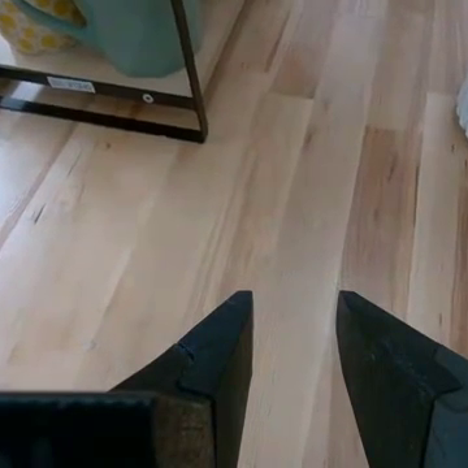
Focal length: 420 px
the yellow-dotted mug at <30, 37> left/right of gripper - left
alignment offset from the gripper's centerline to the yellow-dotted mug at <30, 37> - left by 17 centimeters, then up by 9 centimeters
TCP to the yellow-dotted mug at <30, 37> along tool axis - 23 centimeters
